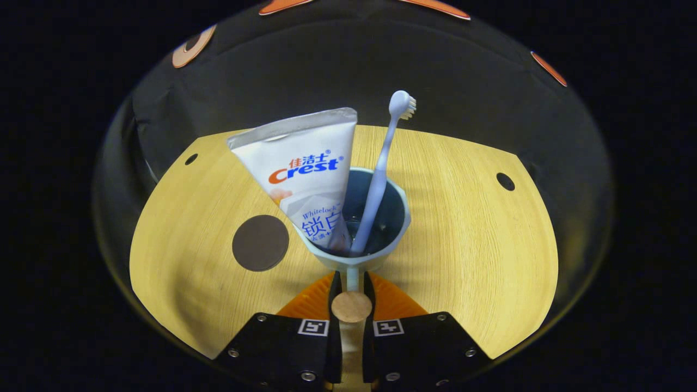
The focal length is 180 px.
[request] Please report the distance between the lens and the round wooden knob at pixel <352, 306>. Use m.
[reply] Looks like 0.080 meters.
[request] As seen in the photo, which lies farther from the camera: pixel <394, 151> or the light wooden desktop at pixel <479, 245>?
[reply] I'd go with pixel <394, 151>.
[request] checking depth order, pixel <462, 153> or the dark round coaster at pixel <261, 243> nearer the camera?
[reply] The nearer one is the dark round coaster at pixel <261, 243>.
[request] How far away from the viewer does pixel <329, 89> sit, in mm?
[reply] 273 millimeters or so.
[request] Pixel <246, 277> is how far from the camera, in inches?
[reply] Maybe 6.7 inches.
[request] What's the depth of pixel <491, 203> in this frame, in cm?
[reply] Depth: 21.5 centimeters.
